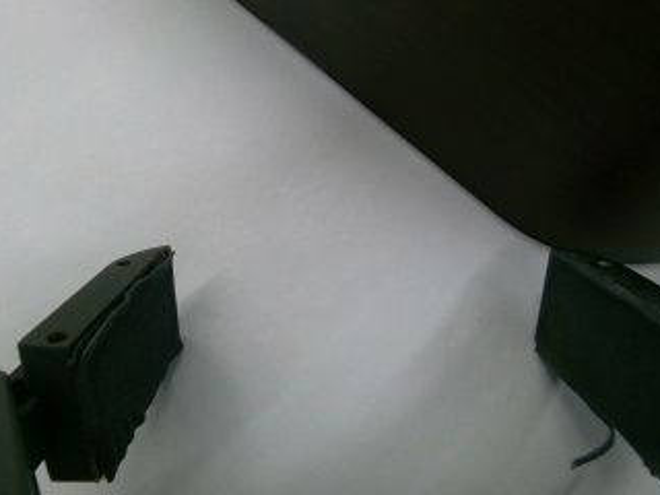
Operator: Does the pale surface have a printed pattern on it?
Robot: No, the pale surface looks plain, with only soft shading across it.
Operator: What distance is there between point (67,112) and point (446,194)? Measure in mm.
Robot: 116 mm
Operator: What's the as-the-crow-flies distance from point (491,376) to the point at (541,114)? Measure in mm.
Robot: 56 mm
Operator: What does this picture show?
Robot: Two dark gripper fingers are held apart over a plain whitish surface, with a large dark object with a rounded corner at the upper right.
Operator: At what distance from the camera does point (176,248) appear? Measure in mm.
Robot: 111 mm
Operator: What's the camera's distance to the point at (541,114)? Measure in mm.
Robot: 89 mm
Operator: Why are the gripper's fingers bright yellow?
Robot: The gripper's fingers aren't yellow; they are dark, close to black.
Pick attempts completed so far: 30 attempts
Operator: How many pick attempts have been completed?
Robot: 30 pick attempts have been completed.
